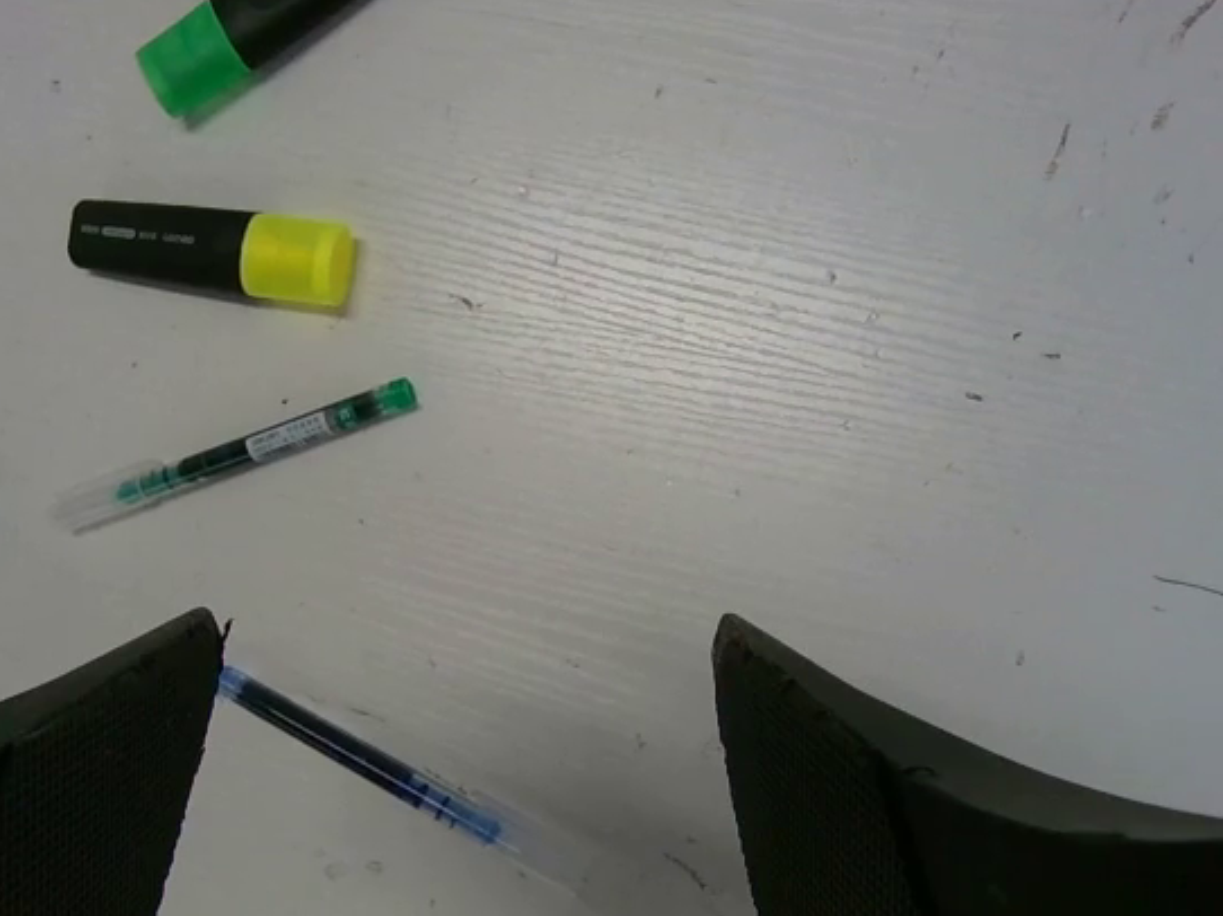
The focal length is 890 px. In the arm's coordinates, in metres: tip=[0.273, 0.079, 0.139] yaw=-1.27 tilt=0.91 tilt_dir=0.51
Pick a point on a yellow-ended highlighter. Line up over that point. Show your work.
Yellow-ended highlighter: pixel (262, 256)
Going straight down, the gripper lands at: (592, 587)
Error right in the picture ~ -0.103 m
Error up in the picture ~ 0.105 m
Picture right, in the arm's axes = (cos(yaw), sin(yaw)) = (cos(-1.27), sin(-1.27)) = (0.296, -0.955)
Picture up, in the arm's axes = (-sin(yaw), cos(yaw)) = (0.955, 0.296)
Move = error right * picture right + error up * picture up = -0.103 * (0.296, -0.955) + 0.105 * (0.955, 0.296) = (0.070, 0.129) m
Goal = tip + move = (0.273, 0.079) + (0.070, 0.129) = (0.343, 0.208) m
Length of the move = sqrt(0.070**2 + 0.129**2) = 0.147 m
Already lined up (within 0.02 m)? 0.147 >= 0.02, so no
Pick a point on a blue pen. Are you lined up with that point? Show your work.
Blue pen: pixel (493, 824)
Going straight down, the gripper lands at: (592, 587)
Error right in the picture ~ -0.031 m
Error up in the picture ~ -0.076 m
Picture right, in the arm's axes = (cos(yaw), sin(yaw)) = (cos(-1.27), sin(-1.27)) = (0.296, -0.955)
Picture up, in the arm's axes = (-sin(yaw), cos(yaw)) = (0.955, 0.296)
Move = error right * picture right + error up * picture up = -0.031 * (0.296, -0.955) + (-0.076) * (0.955, 0.296) = (-0.082, 0.007) m
Goal = tip + move = (0.273, 0.079) + (-0.082, 0.007) = (0.191, 0.086) m
Length of the move = sqrt((-0.082)**2 + 0.007**2) = 0.082 m
Lined up (within 0.02 m)? 0.082 >= 0.02, so no
